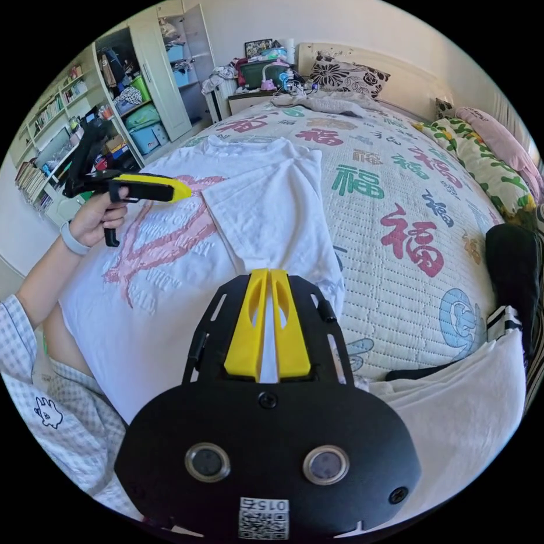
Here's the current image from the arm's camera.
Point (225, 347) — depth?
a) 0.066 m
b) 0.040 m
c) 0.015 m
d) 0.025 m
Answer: a
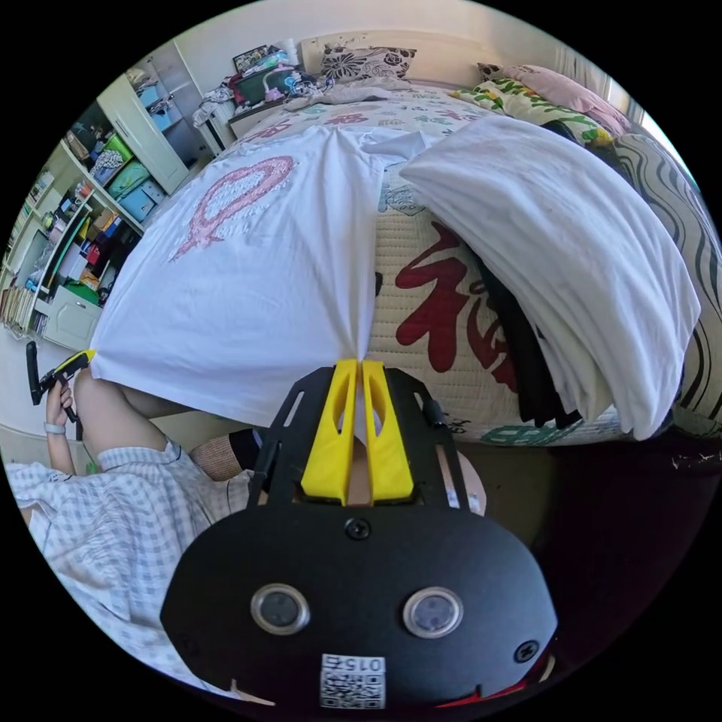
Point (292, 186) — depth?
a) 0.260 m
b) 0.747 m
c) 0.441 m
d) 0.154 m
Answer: a
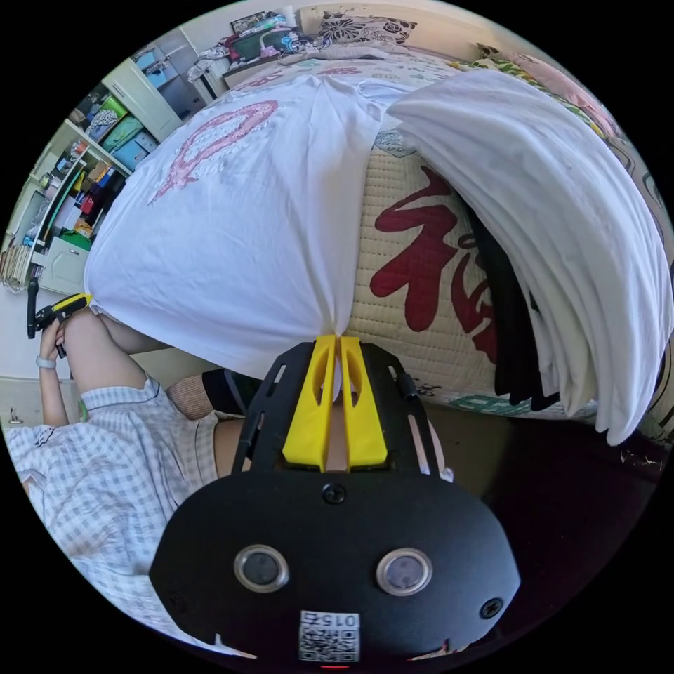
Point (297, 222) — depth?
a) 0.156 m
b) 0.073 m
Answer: a
